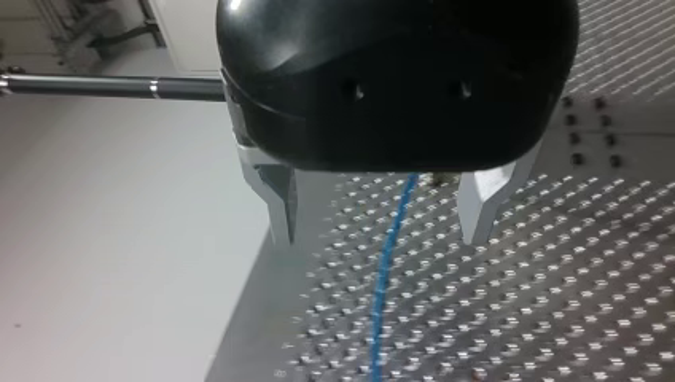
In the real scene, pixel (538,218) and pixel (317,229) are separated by 0.180 m, point to point.
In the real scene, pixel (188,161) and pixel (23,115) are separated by 0.893 m, point to point.
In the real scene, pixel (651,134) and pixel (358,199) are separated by 0.276 m, point to point.
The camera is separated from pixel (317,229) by 0.409 m.
